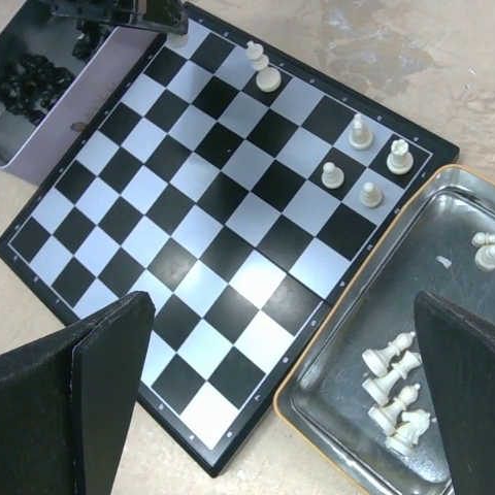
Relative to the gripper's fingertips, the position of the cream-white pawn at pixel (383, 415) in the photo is lower.
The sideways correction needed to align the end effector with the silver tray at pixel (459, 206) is 4.8 inches to the right.
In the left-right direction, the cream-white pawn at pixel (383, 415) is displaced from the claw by 2.4 inches to the right.
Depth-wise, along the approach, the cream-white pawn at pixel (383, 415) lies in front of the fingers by 0.6 inches.
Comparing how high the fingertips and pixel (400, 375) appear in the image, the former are higher.
